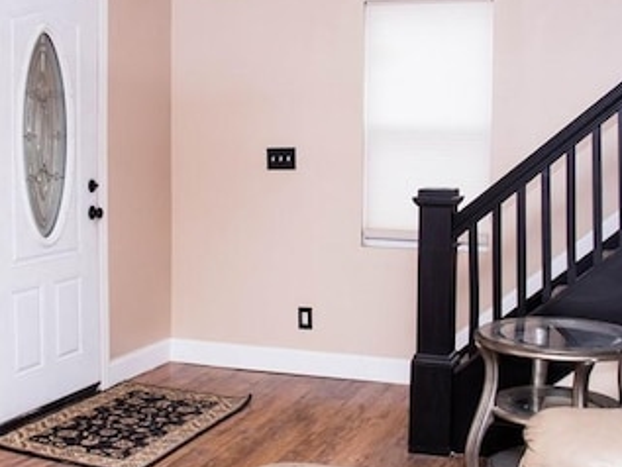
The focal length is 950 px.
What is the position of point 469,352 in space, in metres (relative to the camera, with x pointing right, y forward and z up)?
(0.67, 4.04, -0.50)

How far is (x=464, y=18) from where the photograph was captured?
4.95 meters

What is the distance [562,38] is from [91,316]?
9.06 feet

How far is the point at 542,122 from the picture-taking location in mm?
4867

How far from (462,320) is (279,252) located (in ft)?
3.54

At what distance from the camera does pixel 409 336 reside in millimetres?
5191

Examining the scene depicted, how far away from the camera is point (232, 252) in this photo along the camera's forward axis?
5471mm

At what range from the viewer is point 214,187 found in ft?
17.9

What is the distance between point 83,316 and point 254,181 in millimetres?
1251

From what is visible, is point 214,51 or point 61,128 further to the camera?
point 214,51

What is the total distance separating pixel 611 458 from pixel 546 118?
2737 mm

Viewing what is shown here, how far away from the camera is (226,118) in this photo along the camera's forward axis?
17.7 ft

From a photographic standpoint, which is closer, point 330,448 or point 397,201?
point 330,448

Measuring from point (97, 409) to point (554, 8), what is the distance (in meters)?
3.00

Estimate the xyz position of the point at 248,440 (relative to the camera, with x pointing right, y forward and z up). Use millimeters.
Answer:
(-279, 4230, -916)

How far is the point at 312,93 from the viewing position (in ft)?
17.1

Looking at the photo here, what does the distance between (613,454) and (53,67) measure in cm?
315

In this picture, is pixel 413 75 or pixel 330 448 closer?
pixel 330 448

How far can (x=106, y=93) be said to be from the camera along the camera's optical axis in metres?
4.86

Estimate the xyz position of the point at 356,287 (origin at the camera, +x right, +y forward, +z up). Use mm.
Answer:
(246, 5255, -296)

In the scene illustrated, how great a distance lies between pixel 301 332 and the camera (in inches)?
212
